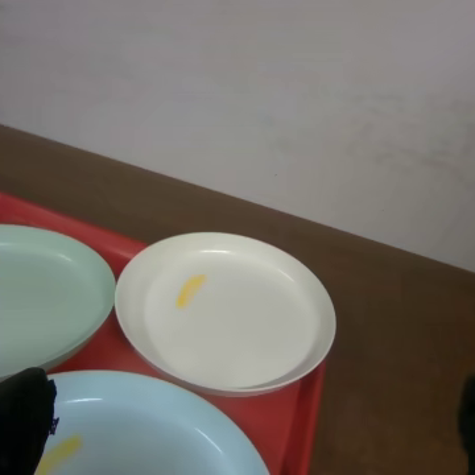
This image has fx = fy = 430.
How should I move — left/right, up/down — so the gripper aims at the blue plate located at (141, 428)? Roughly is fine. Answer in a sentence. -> The lateral and vertical move bringing the gripper in line with the blue plate located at (141, 428) is 72 millimeters left and 154 millimeters down.
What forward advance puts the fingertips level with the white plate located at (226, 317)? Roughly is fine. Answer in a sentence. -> For the fingertips to be even with the white plate located at (226, 317), the arm must advance 241 millimeters.
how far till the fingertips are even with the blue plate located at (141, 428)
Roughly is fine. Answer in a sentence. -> To be level with the blue plate located at (141, 428), the gripper must still advance 125 millimeters.
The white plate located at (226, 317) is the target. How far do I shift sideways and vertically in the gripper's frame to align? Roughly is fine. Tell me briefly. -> The gripper should go 26 millimeters left and 150 millimeters down.
